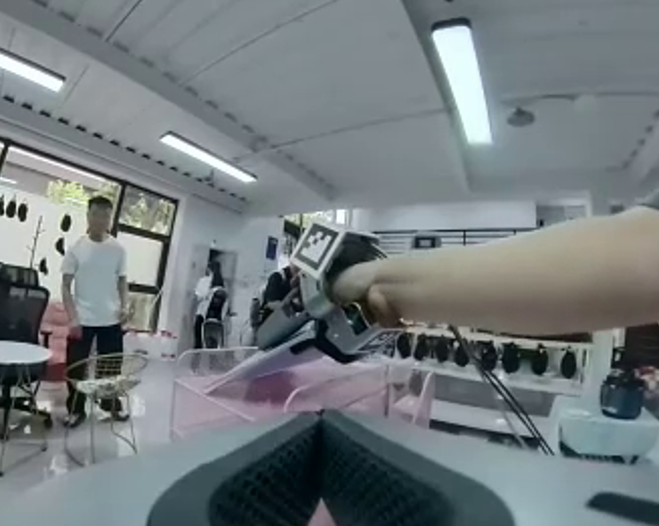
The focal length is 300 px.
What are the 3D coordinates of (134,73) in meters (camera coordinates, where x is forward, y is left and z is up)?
(1.933, 1.533, 1.519)

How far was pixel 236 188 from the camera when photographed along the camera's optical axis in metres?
4.79

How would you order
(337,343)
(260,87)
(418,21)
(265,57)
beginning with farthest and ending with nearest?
(260,87) → (265,57) → (418,21) → (337,343)

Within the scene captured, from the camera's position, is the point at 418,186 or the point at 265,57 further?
the point at 418,186

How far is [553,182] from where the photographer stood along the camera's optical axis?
302.2cm

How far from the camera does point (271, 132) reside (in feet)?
9.99

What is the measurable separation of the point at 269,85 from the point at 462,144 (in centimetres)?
189.6

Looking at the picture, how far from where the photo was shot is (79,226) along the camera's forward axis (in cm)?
337.3

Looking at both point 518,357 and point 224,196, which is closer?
point 518,357

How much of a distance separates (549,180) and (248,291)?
4699mm

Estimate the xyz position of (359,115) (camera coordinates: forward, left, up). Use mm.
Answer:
(2654, -284, 1360)

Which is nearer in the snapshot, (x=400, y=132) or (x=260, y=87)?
(x=260, y=87)

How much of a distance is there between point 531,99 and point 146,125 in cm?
381.9

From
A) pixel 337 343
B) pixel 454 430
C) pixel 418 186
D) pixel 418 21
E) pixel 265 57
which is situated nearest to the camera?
pixel 337 343

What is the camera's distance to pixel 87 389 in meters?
1.44

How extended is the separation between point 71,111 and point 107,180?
121.8cm

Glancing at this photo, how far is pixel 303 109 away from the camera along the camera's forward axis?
2.64 metres

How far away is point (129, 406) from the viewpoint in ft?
7.26

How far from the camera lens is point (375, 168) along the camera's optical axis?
3678 mm

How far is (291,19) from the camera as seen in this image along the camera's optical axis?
5.369ft

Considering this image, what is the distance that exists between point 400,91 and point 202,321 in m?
3.49

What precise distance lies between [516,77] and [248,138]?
2.54m

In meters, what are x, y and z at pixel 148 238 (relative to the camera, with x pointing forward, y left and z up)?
(4.253, 2.789, 0.386)
